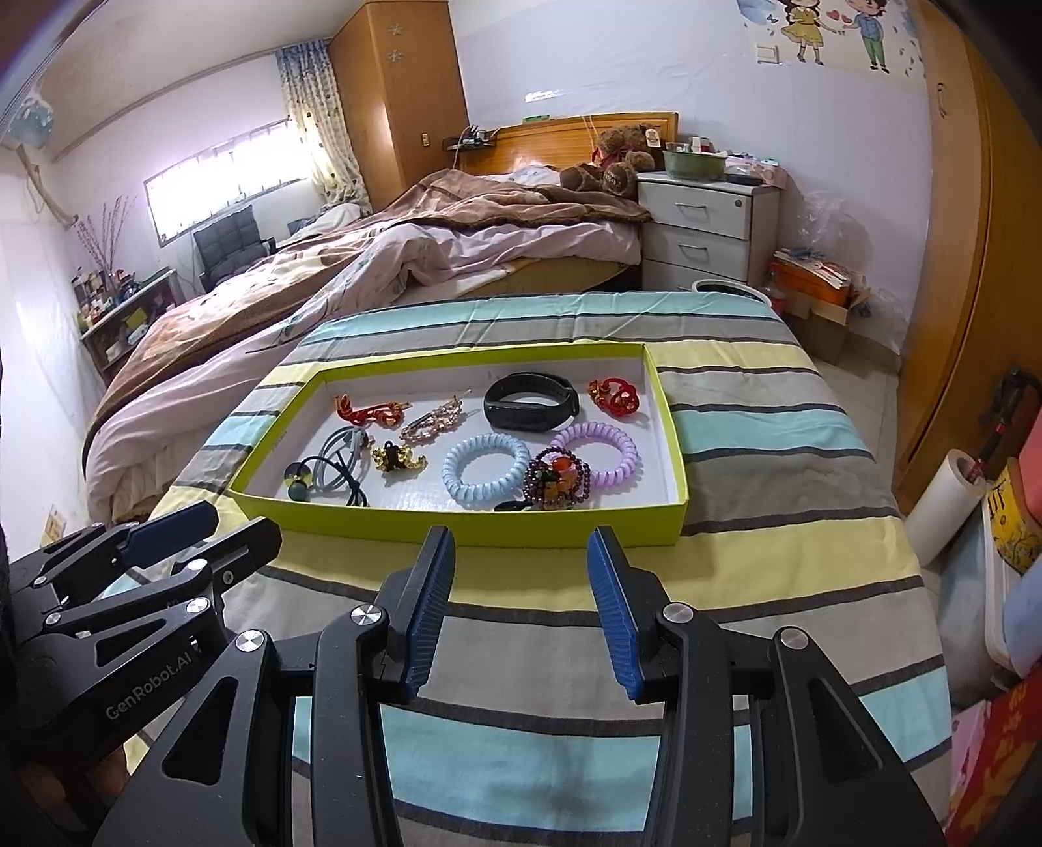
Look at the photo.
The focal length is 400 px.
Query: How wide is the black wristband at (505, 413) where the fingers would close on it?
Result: 0.064 m
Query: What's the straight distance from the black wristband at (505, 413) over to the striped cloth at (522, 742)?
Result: 0.196 m
